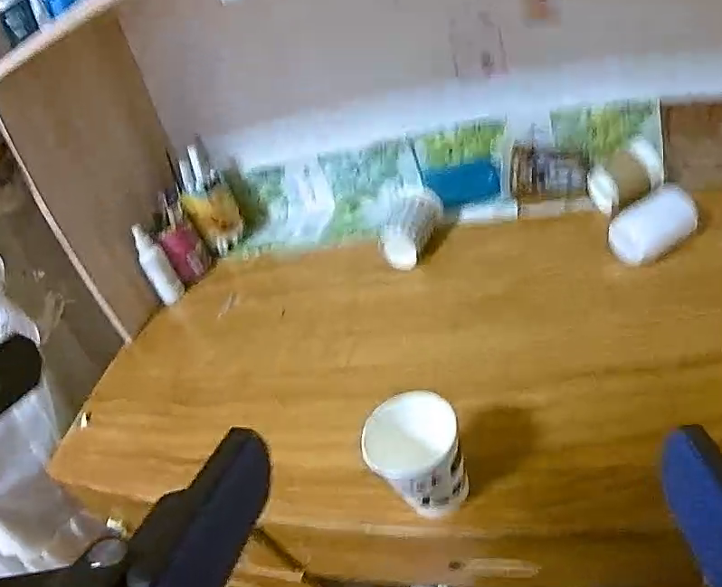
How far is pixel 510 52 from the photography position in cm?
67.5

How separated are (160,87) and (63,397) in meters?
0.526

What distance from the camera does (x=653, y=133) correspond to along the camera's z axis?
676mm

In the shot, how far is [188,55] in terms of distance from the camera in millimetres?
816

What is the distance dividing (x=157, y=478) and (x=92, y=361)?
366mm

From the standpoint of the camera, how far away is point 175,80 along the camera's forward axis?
85.1 centimetres

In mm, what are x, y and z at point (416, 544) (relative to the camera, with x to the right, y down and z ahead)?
(41, 218, 449)

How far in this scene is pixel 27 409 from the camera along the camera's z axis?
738 millimetres

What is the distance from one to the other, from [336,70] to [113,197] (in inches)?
15.45

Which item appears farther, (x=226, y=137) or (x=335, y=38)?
(x=226, y=137)

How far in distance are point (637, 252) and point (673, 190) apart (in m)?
0.093

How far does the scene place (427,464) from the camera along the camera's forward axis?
14.74 inches

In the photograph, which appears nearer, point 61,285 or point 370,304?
point 370,304

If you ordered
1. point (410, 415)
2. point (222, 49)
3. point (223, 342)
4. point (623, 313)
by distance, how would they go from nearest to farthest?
point (410, 415) < point (623, 313) < point (223, 342) < point (222, 49)

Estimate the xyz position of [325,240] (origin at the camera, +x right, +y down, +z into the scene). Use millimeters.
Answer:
(-55, -80, 852)

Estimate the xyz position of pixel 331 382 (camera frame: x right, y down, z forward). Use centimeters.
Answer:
(-3.3, 9.5, 59.9)

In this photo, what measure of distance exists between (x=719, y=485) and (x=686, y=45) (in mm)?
709

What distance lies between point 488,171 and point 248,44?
41.1 cm

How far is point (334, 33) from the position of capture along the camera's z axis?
0.732 metres

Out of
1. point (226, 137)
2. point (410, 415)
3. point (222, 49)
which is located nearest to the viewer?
point (410, 415)

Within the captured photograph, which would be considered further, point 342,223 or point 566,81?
point 342,223

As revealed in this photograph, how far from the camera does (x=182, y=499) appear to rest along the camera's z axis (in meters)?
0.094

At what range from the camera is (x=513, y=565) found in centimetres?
44.3
